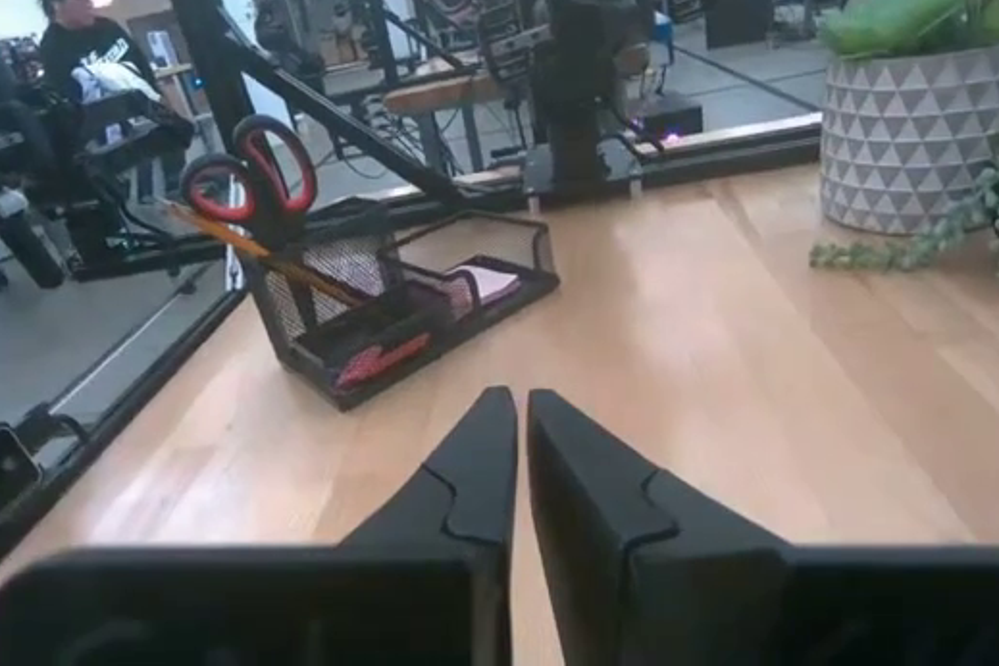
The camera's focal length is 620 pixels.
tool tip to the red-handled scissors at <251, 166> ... 33 cm.
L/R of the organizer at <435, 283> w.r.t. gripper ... Left.
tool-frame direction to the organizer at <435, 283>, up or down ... Down.
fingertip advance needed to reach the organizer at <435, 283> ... 34 cm.
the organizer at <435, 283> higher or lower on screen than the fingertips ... Higher.
